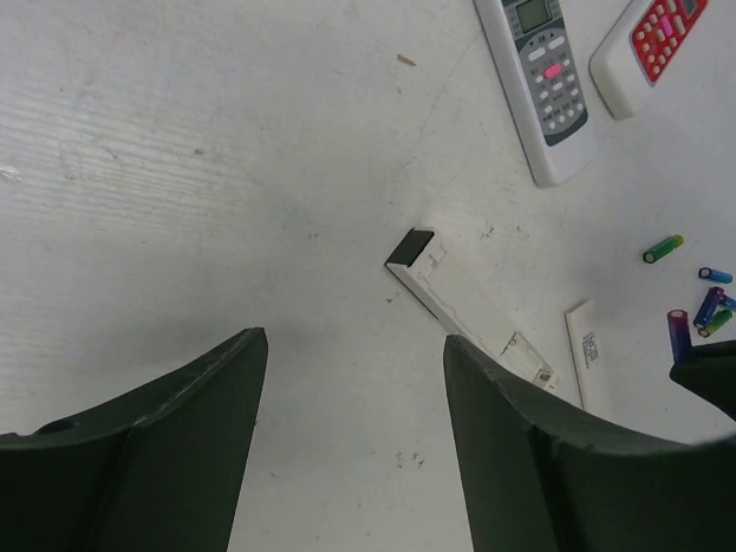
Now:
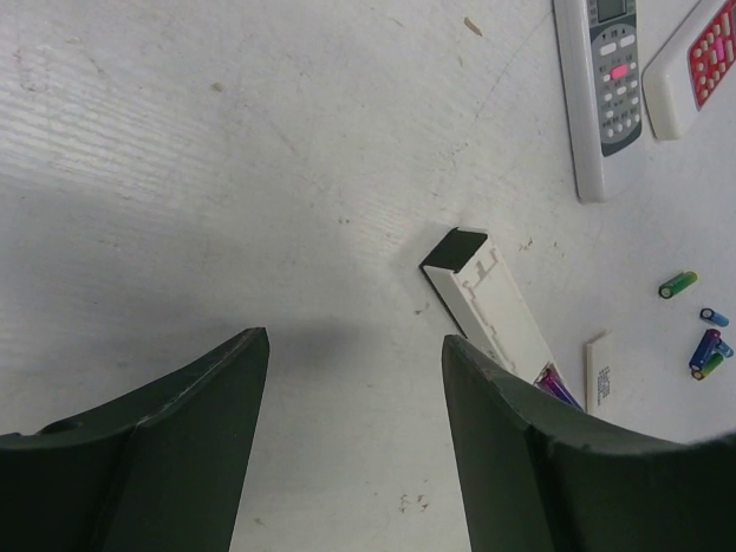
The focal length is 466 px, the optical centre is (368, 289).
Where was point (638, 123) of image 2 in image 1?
[582, 111]
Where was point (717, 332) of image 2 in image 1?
[720, 289]
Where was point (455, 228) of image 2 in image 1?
[412, 229]
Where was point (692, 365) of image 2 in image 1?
[697, 324]
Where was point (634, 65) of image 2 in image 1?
[569, 61]
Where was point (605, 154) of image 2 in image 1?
[550, 144]
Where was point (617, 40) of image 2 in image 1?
[545, 45]
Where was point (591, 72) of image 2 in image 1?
[522, 77]
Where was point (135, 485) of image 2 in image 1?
on the gripper
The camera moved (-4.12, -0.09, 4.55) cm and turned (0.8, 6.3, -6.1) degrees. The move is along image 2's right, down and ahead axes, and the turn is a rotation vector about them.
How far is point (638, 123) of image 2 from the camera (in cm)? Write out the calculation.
Match in image 1: (582, 111)
Lens distortion: small
With the camera's turn undone = (582, 111) rotated by (-0.8, -6.3, 6.1) degrees = (538, 146)
Parallax in x = 538 − 638 = -100 px
Pixels from centre = 538 − 368 = 170 px
Depth = (focal length × move right − pixels from centre × move ahead) / parallax = (466 × (-4.12) − 170 × 4.55) / (-100) = (-1919.92 − 773.5) / (-100) = -2693.42 / (-100) = 26.9 cm
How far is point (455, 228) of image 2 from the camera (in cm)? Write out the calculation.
Match in image 1: (412, 229)
Lens distortion: small
With the camera's turn undone = (412, 229) rotated by (-0.8, -6.3, 6.1) degrees = (366, 238)
Parallax in x = 366 − 455 = -89 px
Pixels from centre = 366 − 368 = -2 px
Depth = (focal length × move right − pixels from centre × move ahead) / parallax = (466 × (-4.12) − (-2) × 4.55) / (-89) = (-1919.92 − (-9.1)) / (-89) = -1910.82 / (-89) = 21.5 cm
